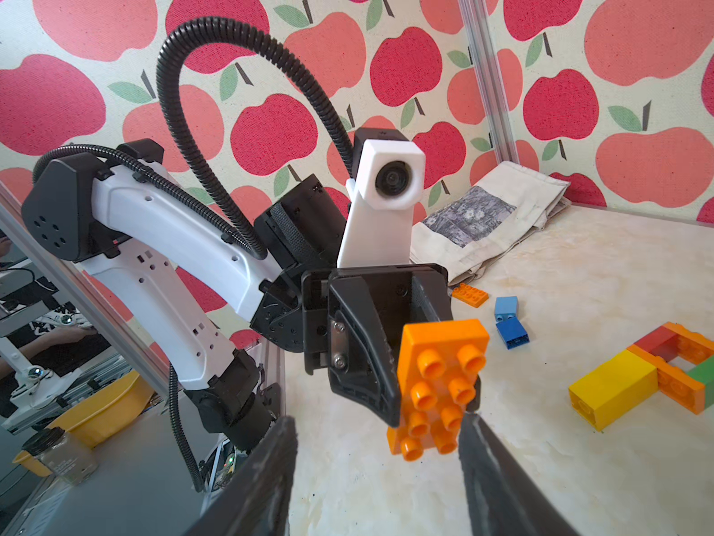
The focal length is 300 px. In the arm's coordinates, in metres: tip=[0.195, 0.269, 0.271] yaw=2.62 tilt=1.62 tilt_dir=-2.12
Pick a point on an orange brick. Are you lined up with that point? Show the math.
Orange brick: at (443, 348)
Going straight down, the gripper lands: below the picture
Offset right in the picture ≈ 0.027 m
Offset up in the picture ≈ 0.033 m
Picture right, in the arm's axes = (cos(yaw), sin(yaw)) = (cos(2.62), sin(2.62)) = (-0.867, 0.498)
Picture up, in the arm's axes = (-sin(yaw), cos(yaw)) = (-0.498, -0.867)
Move = offset right × picture right + offset up × picture up = 0.027 × (-0.867, 0.498) + 0.033 × (-0.498, -0.867) = (-0.040, -0.015) m
Goal = tip + move = (0.195, 0.269) + (-0.040, -0.015) = (0.155, 0.254) m
Length of the move = √((-0.040)² + (-0.015)²) = 0.043 m
Lined up (within 0.02 m)? 0.043 ≥ 0.02, so no
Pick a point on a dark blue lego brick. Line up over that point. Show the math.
Dark blue lego brick: at (509, 327)
Going straight down, the gripper lands: below the picture
Offset right in the picture ≈ 0.114 m
Offset up in the picture ≈ 0.304 m
Picture right, in the arm's axes = (cos(yaw), sin(yaw)) = (cos(2.62), sin(2.62)) = (-0.867, 0.498)
Picture up, in the arm's axes = (-sin(yaw), cos(yaw)) = (-0.498, -0.867)
Move = offset right × picture right + offset up × picture up = 0.114 × (-0.867, 0.498) + 0.304 × (-0.498, -0.867) = (-0.250, -0.207) m
Goal = tip + move = (0.195, 0.269) + (-0.250, -0.207) = (-0.055, 0.062) m
Length of the move = √((-0.250)² + (-0.207)²) = 0.325 m
Lined up before moving (within 0.02 m)? 0.325 ≥ 0.02, so no
